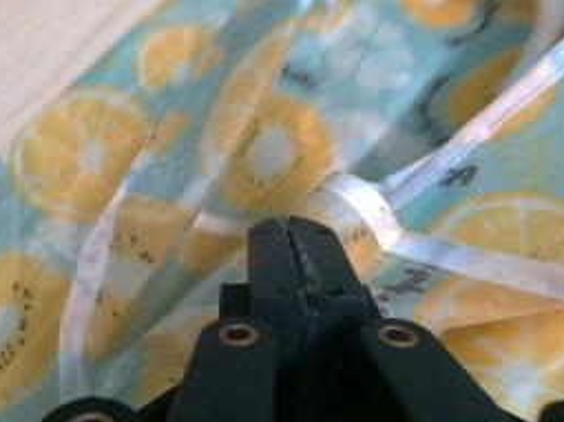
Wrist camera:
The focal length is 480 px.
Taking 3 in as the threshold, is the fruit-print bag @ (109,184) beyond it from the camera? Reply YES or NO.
YES.
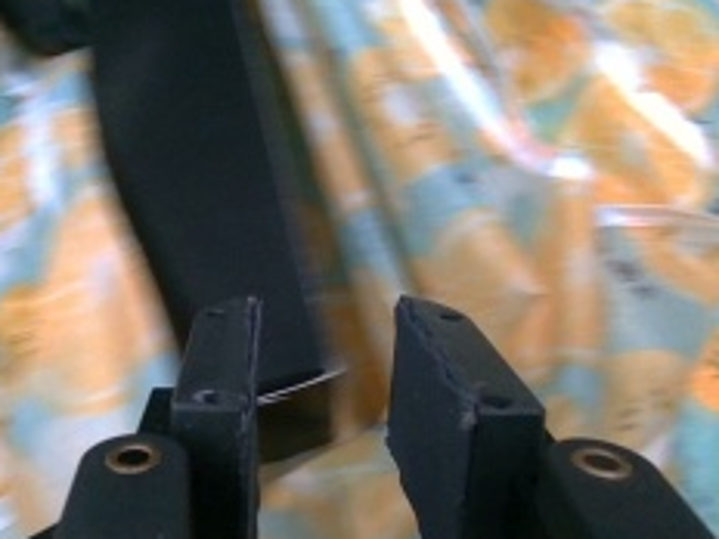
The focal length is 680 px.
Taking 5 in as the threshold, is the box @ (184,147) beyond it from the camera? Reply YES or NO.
YES.
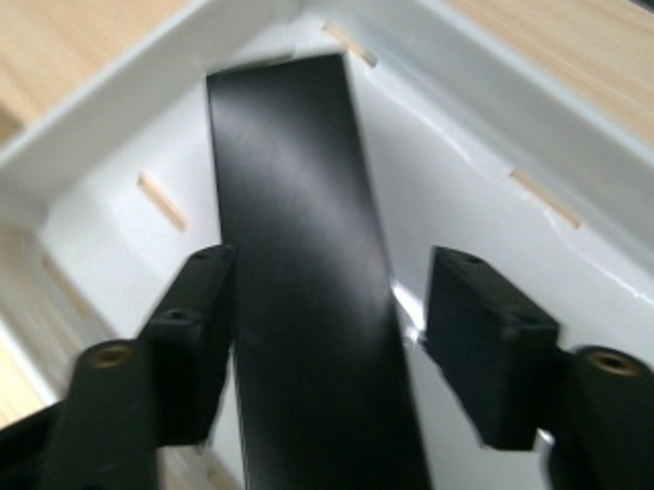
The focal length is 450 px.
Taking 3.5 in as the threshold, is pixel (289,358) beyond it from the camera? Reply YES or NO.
YES.
